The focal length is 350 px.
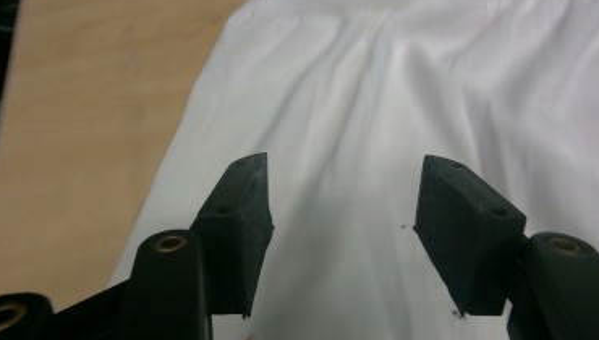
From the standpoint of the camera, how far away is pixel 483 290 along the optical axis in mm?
78

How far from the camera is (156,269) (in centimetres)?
6.7

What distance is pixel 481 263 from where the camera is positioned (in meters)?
0.076

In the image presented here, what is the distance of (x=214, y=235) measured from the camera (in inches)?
3.08

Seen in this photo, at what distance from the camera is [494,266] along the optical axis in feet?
0.251
